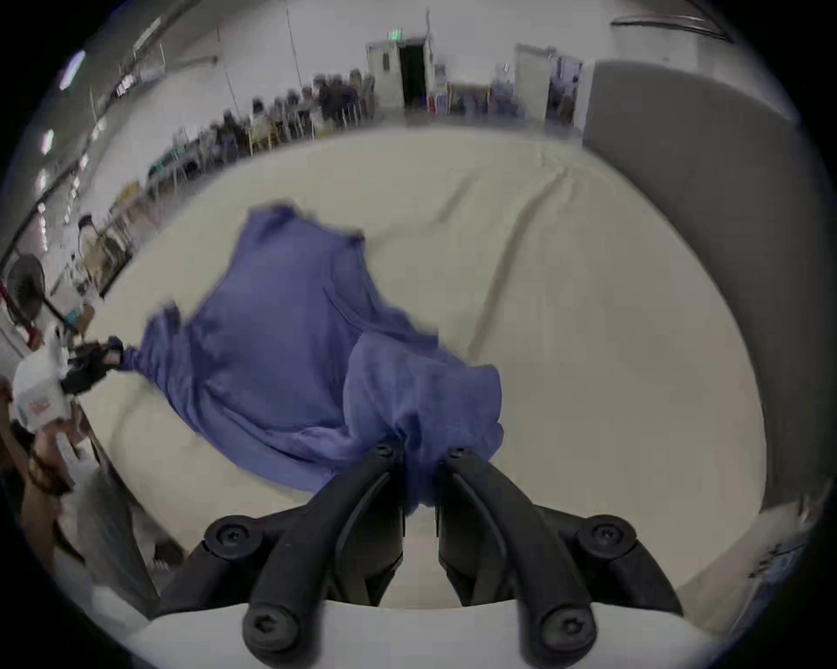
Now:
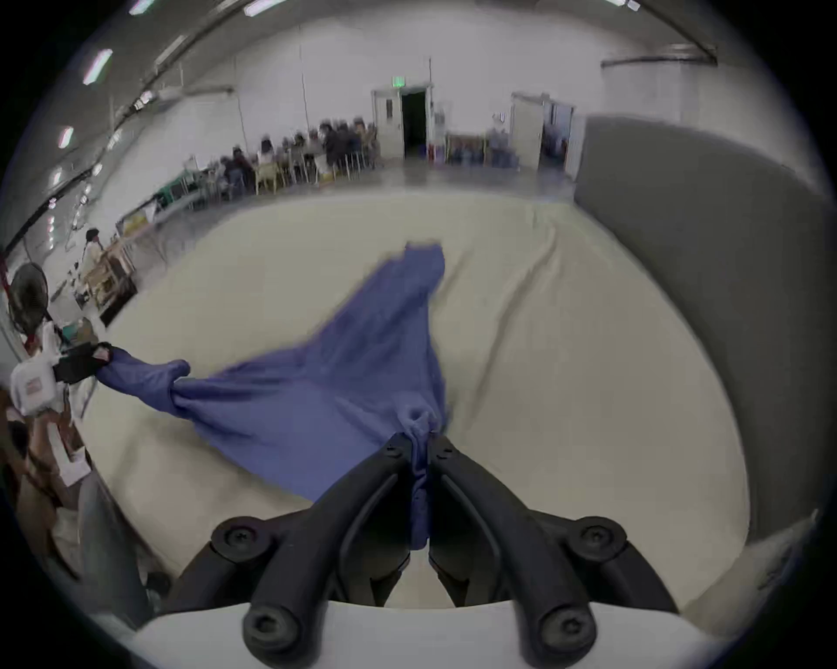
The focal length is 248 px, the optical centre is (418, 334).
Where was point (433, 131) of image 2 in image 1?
[433, 82]
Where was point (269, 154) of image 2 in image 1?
[261, 115]
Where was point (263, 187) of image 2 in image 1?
[258, 147]
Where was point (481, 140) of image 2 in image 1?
[484, 89]
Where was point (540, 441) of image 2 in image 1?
[564, 343]
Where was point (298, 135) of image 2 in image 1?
[291, 93]
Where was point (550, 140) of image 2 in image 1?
[557, 94]
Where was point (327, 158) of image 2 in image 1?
[322, 112]
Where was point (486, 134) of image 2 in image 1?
[490, 84]
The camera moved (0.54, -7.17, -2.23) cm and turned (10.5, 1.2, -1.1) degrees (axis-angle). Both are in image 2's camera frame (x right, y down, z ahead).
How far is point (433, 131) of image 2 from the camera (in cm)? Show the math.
Match in image 1: (433, 82)
Lens distortion: too large to triangulate
Depth: about 488.7 cm
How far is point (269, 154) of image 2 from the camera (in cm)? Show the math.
Match in image 1: (261, 115)
Lens distortion: too large to triangulate
Depth: about 345.4 cm
